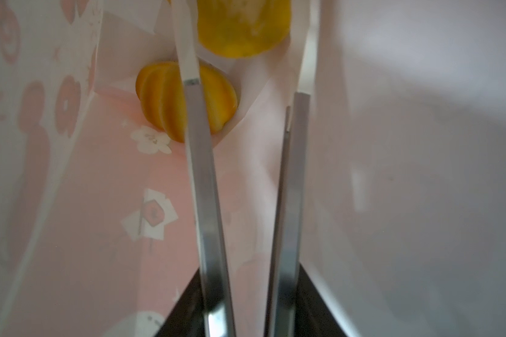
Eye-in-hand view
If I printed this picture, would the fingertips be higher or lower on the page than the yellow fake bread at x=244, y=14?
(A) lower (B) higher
(A) lower
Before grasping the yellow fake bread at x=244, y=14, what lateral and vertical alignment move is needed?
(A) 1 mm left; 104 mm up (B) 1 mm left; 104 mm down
(A) 1 mm left; 104 mm up
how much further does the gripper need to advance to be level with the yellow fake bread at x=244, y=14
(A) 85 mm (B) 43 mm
(A) 85 mm
